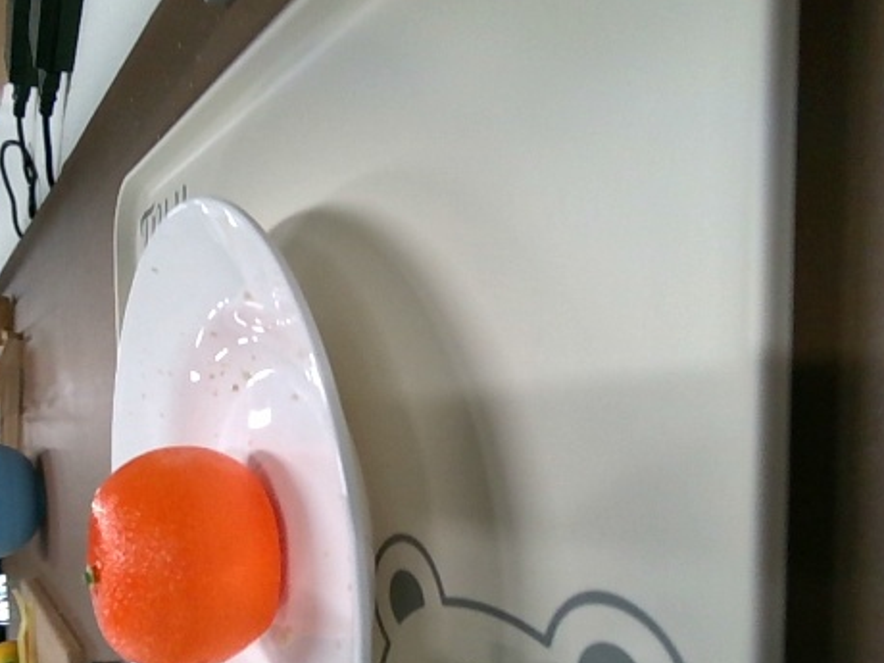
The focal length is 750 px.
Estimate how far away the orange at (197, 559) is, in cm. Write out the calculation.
Physical size: about 6.2 cm
Edges: (89, 559), (281, 559)
Size in pixels = 281 - 89 = 192 px
Depth = focal length * physical size / size in pixels = 750 * 6.2 / 192 = 24.2 cm
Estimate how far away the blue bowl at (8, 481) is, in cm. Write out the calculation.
Physical size: about 11.4 cm
Edges: (9, 447), (15, 548)
Size in pixels = sqrt((15 - 9)^2 + (548 - 447)^2) = 101 px
Depth = focal length * physical size / size in pixels = 750 * 11.4 / 101 = 84.7 cm
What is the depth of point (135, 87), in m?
0.413
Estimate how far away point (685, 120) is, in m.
0.123
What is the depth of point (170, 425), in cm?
31.0
